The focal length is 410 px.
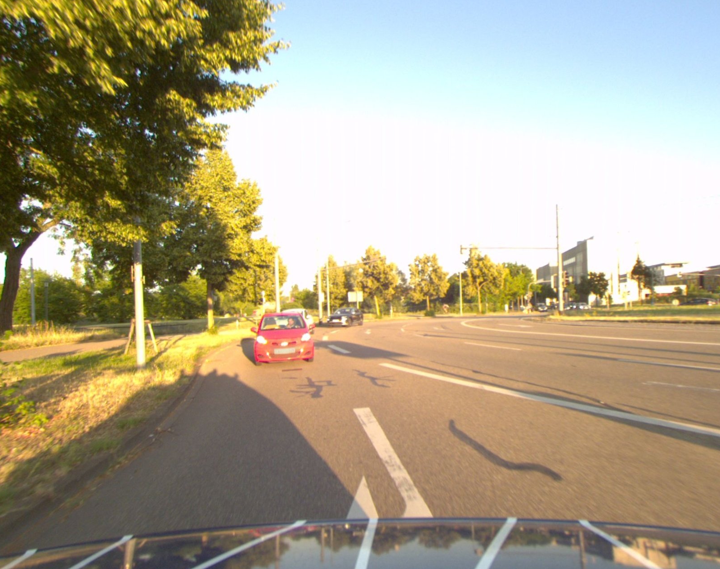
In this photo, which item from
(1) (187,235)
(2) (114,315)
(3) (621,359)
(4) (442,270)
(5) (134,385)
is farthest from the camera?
(2) (114,315)

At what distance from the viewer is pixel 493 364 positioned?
10014 millimetres

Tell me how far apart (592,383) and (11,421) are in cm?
926

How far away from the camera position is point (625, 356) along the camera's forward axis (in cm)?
1011

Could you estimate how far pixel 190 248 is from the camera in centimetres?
2254

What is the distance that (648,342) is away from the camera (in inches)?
497

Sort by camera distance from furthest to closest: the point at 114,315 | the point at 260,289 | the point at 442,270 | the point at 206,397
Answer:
the point at 114,315 > the point at 442,270 > the point at 260,289 > the point at 206,397

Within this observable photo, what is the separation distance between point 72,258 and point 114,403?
21956 millimetres

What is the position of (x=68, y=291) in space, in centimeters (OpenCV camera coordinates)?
(-4157, 123, 6013)

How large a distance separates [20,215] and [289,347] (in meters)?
6.19

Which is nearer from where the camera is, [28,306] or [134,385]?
[134,385]

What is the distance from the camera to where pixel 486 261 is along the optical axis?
61226mm

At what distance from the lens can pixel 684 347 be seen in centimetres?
1108

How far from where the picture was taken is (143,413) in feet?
21.4

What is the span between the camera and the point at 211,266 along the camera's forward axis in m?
22.4

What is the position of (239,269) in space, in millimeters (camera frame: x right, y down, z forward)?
(-7516, -869, 26120)

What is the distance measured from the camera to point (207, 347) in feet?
56.7

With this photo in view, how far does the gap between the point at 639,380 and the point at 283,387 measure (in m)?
7.01

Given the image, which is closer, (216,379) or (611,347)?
(216,379)

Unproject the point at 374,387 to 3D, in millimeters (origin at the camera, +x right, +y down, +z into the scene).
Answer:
(307, 2080, 8083)

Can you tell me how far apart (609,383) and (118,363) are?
1312cm

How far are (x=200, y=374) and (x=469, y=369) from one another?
7.05 m

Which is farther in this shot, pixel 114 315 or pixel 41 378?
pixel 114 315
